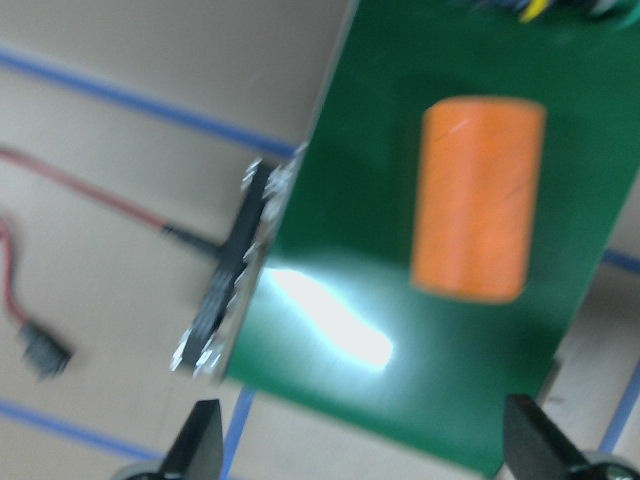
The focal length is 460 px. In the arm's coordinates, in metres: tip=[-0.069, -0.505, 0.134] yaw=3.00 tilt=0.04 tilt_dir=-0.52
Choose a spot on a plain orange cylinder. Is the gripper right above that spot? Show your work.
Plain orange cylinder: pixel (481, 147)
Going straight down, the gripper lands at: (354, 343)
Error right in the picture: about 0.054 m
Error up in the picture: about 0.093 m
Picture right, in the arm's axes = (cos(yaw), sin(yaw)) = (cos(3.00), sin(3.00)) = (-0.990, 0.141)
Picture up, in the arm's axes = (-sin(yaw), cos(yaw)) = (-0.141, -0.990)
Move = error right * picture right + error up * picture up = 0.054 * (-0.990, 0.141) + 0.093 * (-0.141, -0.990) = (-0.067, -0.084) m
Goal = tip + move = (-0.069, -0.505) + (-0.067, -0.084) = (-0.136, -0.589) m
Length of the move = sqrt((-0.067)^2 + (-0.084)^2) = 0.107 m
Lined up (within 0.02 m)? 0.107 >= 0.02, so no
